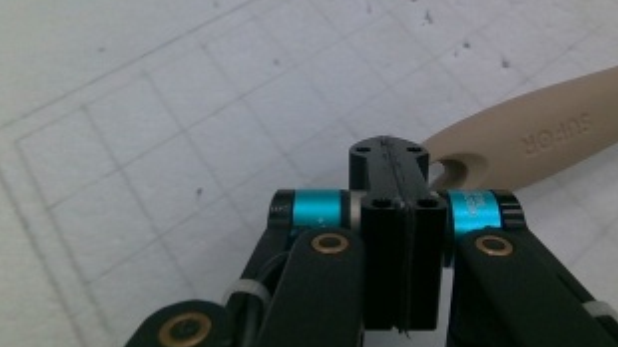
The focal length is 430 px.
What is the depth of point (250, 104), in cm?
13.2
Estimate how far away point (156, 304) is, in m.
0.107
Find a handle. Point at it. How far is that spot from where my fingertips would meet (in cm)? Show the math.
Where the fingertips would meet: pixel (379, 182), depth: about 11.4 cm
Handle: pixel (535, 134), depth: about 11.8 cm
Forward = object depth - fingertip depth = 11.8 - 11.4 = 0.4 cm
Right of the fingertips: about 4.3 cm
Down from the fingertips: about -1.3 cm
Straight-line distance = sqrt(forward^2 + right^2 + down^2) = sqrt(0.4^2 + 4.3^2 + (-1.3)^2) = 4.5 cm
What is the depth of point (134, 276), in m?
0.109
